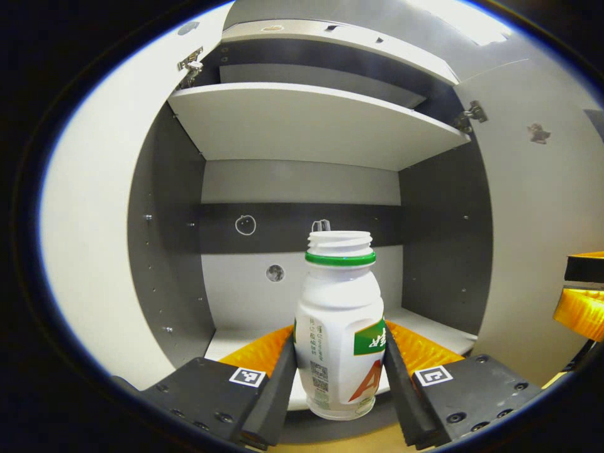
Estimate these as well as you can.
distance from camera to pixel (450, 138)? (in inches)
10.3in.
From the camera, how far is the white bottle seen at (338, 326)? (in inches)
I'd estimate 3.3in.
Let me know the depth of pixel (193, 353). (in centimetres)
I'd say 22.3cm.
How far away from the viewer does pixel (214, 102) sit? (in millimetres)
That's 207mm.
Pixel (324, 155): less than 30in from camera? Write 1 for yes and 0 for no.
1
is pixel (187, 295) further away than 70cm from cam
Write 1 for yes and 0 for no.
0
